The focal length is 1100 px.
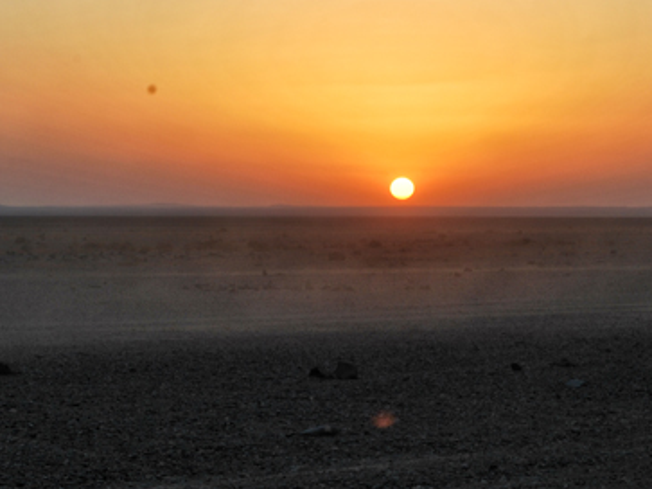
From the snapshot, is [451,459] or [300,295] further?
[300,295]

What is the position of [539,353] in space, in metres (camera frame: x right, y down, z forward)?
(3.09, 1.57, 15.71)

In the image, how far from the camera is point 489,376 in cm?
1364

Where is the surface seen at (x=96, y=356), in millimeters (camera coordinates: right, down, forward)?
(-3177, 1559, 15395)

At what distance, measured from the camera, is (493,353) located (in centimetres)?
1576

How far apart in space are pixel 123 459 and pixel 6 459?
951 millimetres

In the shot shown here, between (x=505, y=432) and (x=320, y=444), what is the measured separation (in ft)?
6.04

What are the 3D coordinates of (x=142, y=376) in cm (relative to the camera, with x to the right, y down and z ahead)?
(-224, 162, 1358)

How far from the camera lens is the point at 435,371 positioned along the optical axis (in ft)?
46.2

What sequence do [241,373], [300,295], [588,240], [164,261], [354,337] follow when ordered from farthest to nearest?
[588,240]
[164,261]
[300,295]
[354,337]
[241,373]

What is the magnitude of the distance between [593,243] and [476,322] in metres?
52.5

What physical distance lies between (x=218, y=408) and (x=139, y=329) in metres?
7.77

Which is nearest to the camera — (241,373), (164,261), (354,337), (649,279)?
(241,373)

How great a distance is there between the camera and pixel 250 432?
10.4 m

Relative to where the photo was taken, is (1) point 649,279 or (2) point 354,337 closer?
(2) point 354,337

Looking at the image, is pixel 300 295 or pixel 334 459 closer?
pixel 334 459

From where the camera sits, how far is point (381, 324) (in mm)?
19904

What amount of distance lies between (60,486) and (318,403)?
387cm

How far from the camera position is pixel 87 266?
41.0 meters

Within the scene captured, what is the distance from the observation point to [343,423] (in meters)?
10.8

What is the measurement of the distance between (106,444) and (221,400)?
2340mm

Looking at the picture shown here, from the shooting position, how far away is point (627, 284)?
3107 centimetres

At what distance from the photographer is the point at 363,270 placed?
38.6 meters
